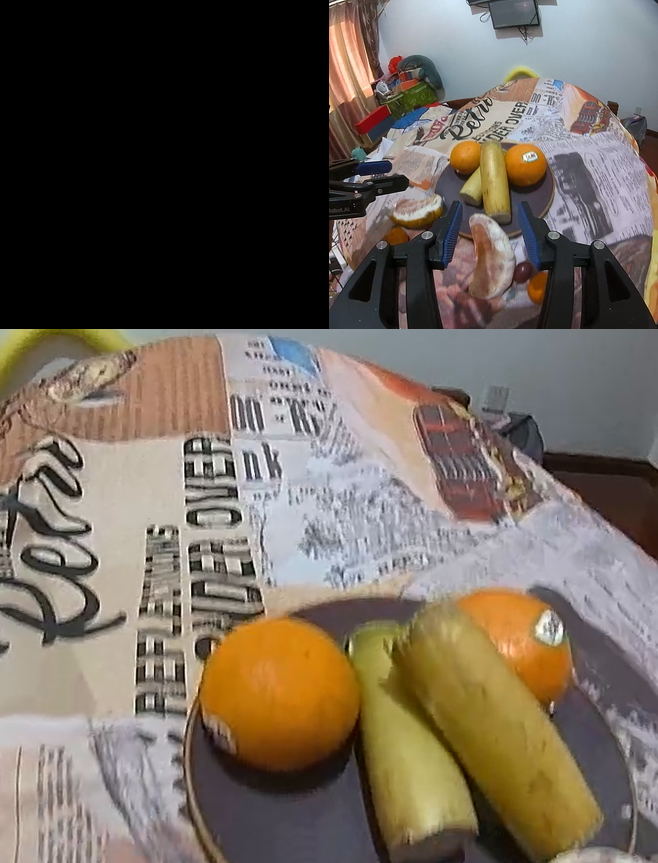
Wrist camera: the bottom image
### How far into the scene is the dark round plate at pixel 211,846, counting from the camera? Report lengths in mm. Format: JSON
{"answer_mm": 193}

### How far into the scene is the newspaper-print cloth at pixel 54,729, counting from the camera? Report lengths in mm. Format: JSON
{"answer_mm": 229}

### How far into the scene is the spot at pixel 448,748, counting from the camera? Report lengths in mm. Format: JSON
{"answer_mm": 220}

### How far into the scene is the spot at pixel 280,440, counting from the camera? Report lengths in mm. Format: JSON
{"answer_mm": 534}

### How far into the scene is the spot at pixel 290,720, counting from the camera? Report lengths in mm. Format: JSON
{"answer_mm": 214}

### How far into the scene is the spot at pixel 273,420, counting from the camera? Report lengths in mm. Format: JSON
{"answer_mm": 553}

### What distance separates the dark round plate at pixel 211,846 from the newspaper-print cloth at pixel 54,729? Report lengths in mm. Format: JSON
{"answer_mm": 89}

### I'd like the distance from the camera to the spot at pixel 395,730. Report lengths in mm. Format: JSON
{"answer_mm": 222}

